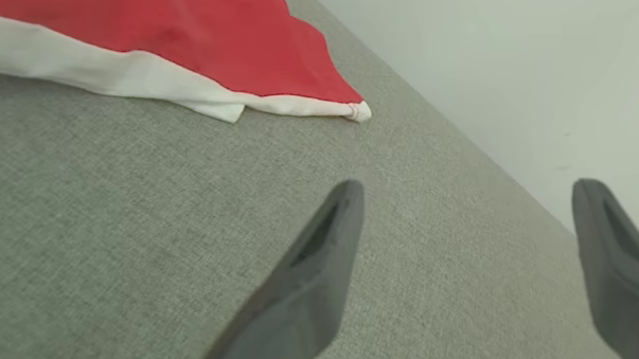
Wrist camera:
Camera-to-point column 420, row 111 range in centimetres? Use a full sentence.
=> The photo places point column 420, row 111 at a depth of 42.4 cm.
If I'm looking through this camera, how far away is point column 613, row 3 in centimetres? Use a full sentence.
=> Measured from the camera, point column 613, row 3 is 50.3 cm away.
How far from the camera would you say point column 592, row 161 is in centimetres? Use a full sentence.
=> By my estimate, point column 592, row 161 is 59.4 cm from the camera.
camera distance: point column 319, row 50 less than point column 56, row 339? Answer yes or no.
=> No
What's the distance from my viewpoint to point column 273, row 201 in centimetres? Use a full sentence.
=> The camera sees point column 273, row 201 at a depth of 25.0 cm.
